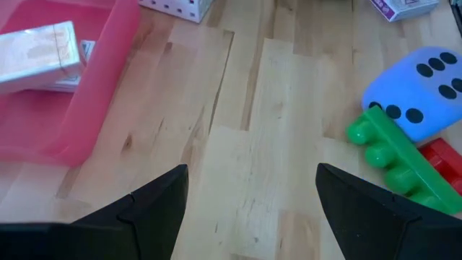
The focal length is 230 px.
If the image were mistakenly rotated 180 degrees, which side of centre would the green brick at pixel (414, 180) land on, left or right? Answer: left
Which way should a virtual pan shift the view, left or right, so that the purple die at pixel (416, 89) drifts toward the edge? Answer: left
